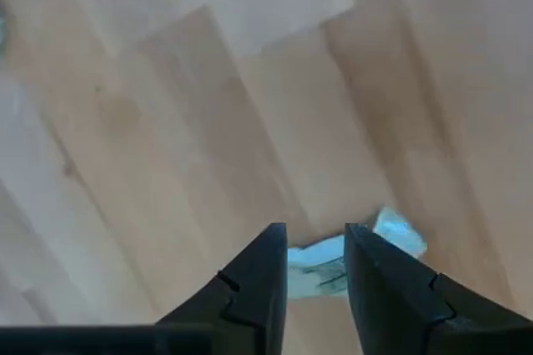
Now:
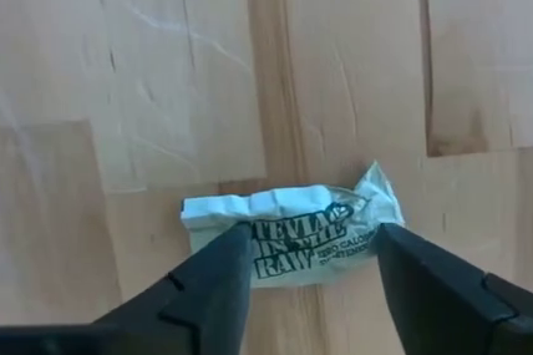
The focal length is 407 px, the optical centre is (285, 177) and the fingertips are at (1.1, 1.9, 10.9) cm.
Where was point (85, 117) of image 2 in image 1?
[204, 4]
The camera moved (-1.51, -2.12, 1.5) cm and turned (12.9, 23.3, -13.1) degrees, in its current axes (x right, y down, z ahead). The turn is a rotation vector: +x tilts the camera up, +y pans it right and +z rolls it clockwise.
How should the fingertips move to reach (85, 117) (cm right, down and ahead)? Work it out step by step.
Match in image 1: (204, 4)
Lens distortion: small
Without the rotation = (204, 4) rotated by (-12.9, -23.3, 13.1) degrees = (59, 52)
Shift in y = 52 − 117 = -65 px
Pixels from centre = 52 − 177 = -125 px
Depth = (focal length × move down − pixels from centre × move ahead) / shift = (407 × (-2.12) − (-125) × 1.5) / (-65) = (-862.84 − (-187.5)) / (-65) = -675.34 / (-65) = 10.4 cm
Right of the camera = (x − centre x) × depth / focal length = (85 − 285) × 10.4 / 407 = -5.1 cm
Down from the camera = (y − centre y) × depth / focal length = (117 − 177) × 10.4 / 407 = -1.5 cm
From the fingertips = (right, down, depth) − fingertips = (-5.1, -1.5, 10.4) − (1.1, 1.9, 10.9) = (-6.2, -3.4, -0.5) cm
Between the fingers? no
